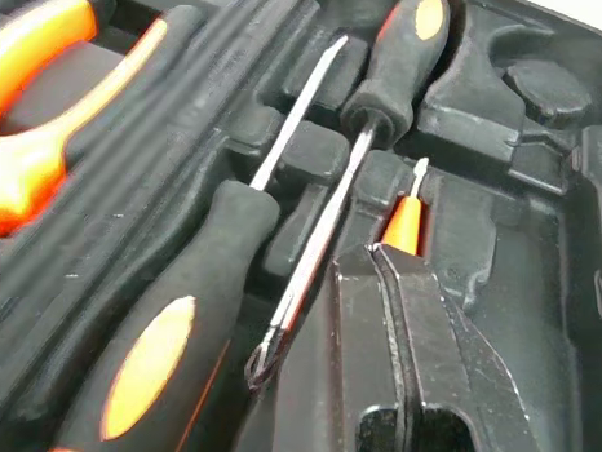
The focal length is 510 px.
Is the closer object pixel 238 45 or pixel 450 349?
pixel 450 349

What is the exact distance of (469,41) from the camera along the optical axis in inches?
7.68

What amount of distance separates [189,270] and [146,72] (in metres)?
0.067

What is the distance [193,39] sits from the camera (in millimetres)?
165

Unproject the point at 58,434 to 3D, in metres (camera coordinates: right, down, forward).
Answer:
(-0.045, 0.039, 0.097)

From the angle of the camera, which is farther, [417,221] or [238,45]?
[238,45]

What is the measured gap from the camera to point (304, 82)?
17.6cm

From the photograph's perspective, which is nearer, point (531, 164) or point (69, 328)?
point (69, 328)

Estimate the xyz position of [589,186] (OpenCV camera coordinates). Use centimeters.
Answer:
(9.3, -1.3, 15.9)

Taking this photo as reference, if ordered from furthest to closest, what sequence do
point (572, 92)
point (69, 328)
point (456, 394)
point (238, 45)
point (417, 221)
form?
point (572, 92) → point (238, 45) → point (417, 221) → point (69, 328) → point (456, 394)

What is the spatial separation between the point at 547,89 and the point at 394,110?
0.246 feet

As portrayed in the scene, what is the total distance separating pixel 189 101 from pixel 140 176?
0.104ft

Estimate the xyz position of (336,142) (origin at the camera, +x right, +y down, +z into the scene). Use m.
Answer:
(0.011, -0.025, 0.152)

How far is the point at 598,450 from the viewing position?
117 mm

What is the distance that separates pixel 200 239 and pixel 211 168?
0.025m

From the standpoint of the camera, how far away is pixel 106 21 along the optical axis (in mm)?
180

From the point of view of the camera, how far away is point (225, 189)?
134 millimetres

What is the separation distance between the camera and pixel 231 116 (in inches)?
5.98

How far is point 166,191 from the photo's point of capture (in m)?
0.130

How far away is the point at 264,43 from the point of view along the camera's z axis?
0.169 m

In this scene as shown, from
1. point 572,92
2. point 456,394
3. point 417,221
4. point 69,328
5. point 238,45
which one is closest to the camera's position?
point 456,394

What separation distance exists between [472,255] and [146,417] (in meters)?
0.088

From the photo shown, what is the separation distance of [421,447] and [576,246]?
121 millimetres
